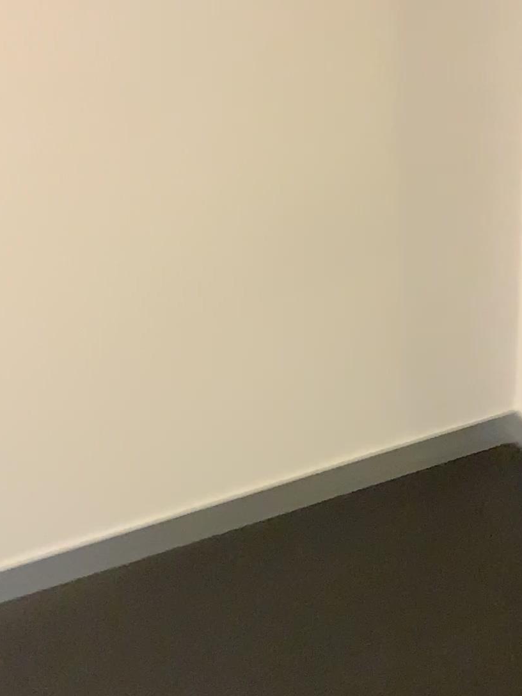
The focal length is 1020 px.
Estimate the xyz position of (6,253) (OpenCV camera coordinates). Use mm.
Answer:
(-419, -153, 1725)

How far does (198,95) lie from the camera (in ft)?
5.61

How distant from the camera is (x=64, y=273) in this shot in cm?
177

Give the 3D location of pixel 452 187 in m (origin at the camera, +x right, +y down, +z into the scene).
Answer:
(0.36, -0.30, 1.94)

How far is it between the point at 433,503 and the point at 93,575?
723mm

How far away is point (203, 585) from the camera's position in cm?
199

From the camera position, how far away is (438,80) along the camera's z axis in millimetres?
1830

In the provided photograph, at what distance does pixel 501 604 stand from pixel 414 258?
2.23ft

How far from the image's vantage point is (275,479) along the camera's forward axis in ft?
6.95

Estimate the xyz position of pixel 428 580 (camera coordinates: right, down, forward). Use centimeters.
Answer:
(33, 45, 193)

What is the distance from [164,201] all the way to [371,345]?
1.74 ft

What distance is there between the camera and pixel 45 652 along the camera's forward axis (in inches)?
74.3

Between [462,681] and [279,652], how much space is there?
333mm

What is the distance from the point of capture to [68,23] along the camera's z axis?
1.60 m

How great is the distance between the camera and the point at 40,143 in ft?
5.45

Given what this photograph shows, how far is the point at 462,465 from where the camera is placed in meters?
2.22
